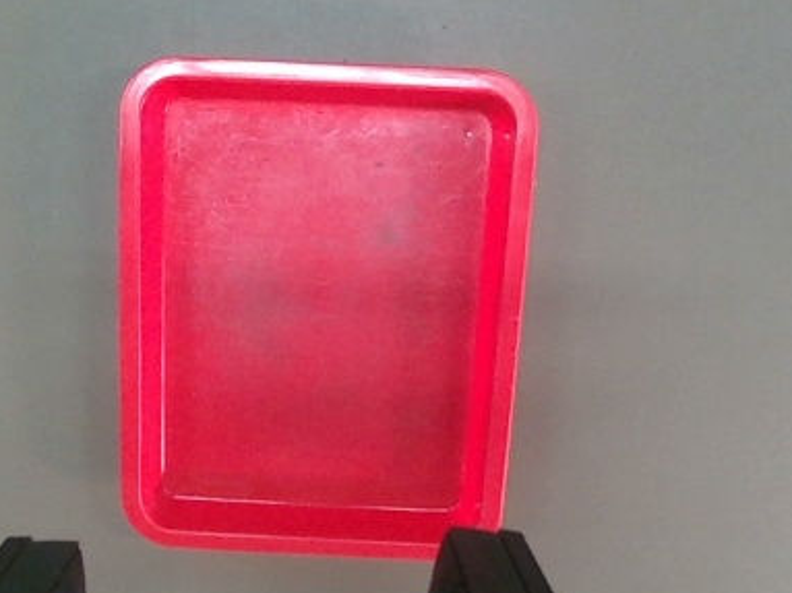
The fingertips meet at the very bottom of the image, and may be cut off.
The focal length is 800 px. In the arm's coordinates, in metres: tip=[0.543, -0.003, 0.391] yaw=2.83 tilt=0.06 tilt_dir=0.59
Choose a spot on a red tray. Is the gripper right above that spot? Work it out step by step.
Red tray: pixel (325, 220)
Going straight down, the gripper lands at: (315, 289)
Gap right in the image ≈ 0.006 m
Gap up in the image ≈ 0.048 m
Image right, in the arm's axes = (cos(yaw), sin(yaw)) = (cos(2.83), sin(2.83)) = (-0.952, 0.307)
Image up, in the arm's axes = (-sin(yaw), cos(yaw)) = (-0.307, -0.952)
Move = gap right × image right + gap up × image up = 0.006 × (-0.952, 0.307) + 0.048 × (-0.307, -0.952) = (-0.020, -0.044) m
Goal = tip + move = (0.543, -0.003) + (-0.020, -0.044) = (0.523, -0.047) m
Length of the move = √((-0.020)² + (-0.044)²) = 0.048 m
Lined up (within 0.02 m)? 0.048 ≥ 0.02, so no
